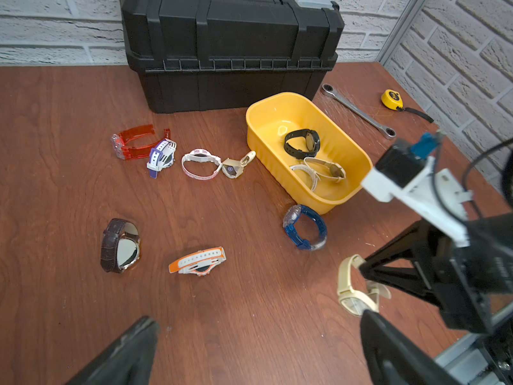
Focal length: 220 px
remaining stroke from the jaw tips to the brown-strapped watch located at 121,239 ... 16.5 centimetres.
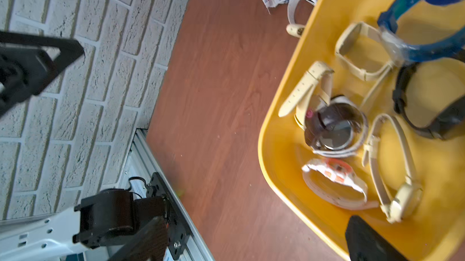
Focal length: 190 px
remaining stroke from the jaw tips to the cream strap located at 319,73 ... 11.7 centimetres.
